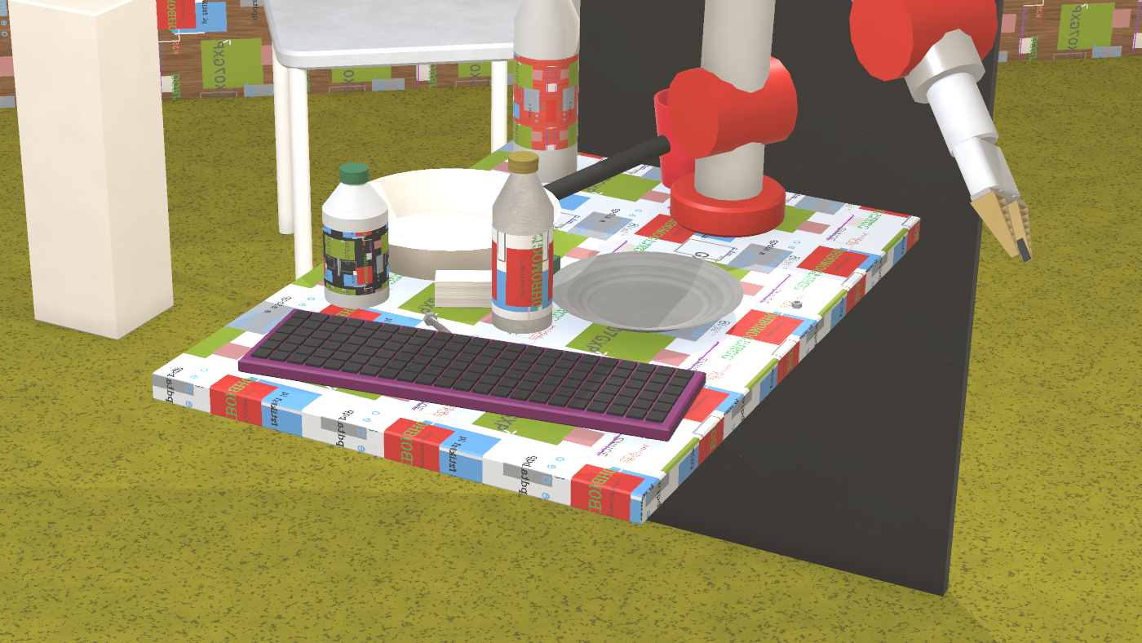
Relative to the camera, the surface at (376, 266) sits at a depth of 8.0 feet.
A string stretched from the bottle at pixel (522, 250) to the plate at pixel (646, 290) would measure 0.6 feet.
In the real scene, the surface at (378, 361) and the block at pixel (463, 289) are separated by 0.6 feet, point to point.
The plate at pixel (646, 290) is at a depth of 8.2 feet.
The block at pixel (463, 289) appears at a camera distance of 8.0 feet.
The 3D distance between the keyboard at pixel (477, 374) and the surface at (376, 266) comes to 0.7 feet.
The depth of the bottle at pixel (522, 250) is 7.7 feet.
